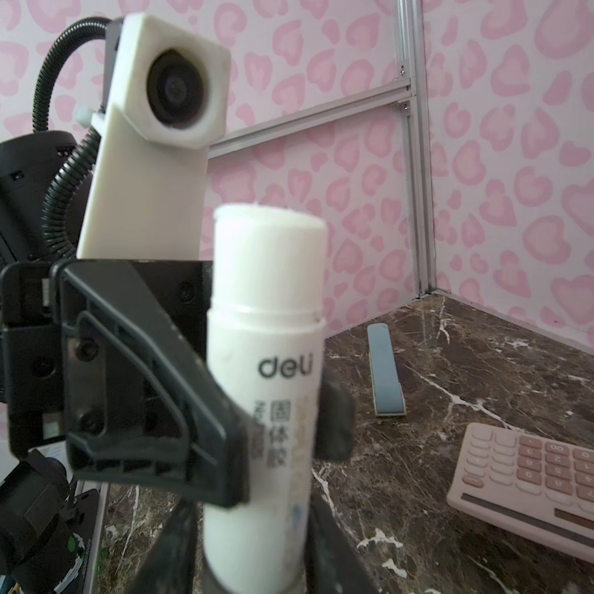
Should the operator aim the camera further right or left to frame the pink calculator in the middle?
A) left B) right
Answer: B
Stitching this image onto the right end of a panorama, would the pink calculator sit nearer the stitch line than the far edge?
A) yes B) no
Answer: B
